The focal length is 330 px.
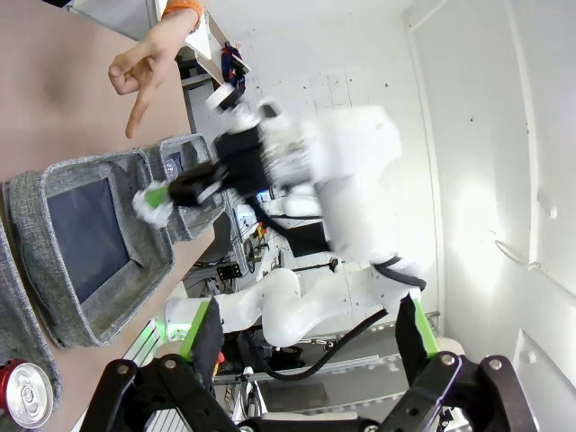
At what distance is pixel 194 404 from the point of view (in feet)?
0.279

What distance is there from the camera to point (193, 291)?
274.5 centimetres

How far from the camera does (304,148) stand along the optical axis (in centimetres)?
37.9

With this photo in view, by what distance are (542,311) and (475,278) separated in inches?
38.95

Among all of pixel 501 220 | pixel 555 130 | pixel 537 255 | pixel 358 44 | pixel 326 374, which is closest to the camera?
pixel 555 130

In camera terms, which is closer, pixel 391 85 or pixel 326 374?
pixel 391 85

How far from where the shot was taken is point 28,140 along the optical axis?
1.065 feet

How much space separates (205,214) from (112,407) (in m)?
0.804

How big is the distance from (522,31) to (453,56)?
969mm

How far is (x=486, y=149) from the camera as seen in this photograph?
7.149 feet

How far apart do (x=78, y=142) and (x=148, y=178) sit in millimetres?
144

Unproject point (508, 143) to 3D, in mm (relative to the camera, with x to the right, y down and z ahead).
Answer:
(1506, -536, 1859)

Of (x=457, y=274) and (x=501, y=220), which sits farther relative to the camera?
(x=457, y=274)

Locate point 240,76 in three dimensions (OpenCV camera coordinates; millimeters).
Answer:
(-399, -1169, 2438)

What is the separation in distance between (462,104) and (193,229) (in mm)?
2535

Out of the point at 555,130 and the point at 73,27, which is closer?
the point at 73,27

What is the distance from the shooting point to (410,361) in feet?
0.378

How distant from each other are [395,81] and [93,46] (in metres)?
3.219

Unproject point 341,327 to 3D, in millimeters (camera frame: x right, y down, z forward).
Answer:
(622, 1284, 3804)

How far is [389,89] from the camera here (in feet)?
10.272

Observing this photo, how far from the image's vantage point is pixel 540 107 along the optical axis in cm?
144.0

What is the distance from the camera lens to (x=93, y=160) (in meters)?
0.373

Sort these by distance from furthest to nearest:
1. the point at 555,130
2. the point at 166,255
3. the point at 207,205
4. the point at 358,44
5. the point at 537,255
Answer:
the point at 358,44 → the point at 537,255 → the point at 555,130 → the point at 207,205 → the point at 166,255
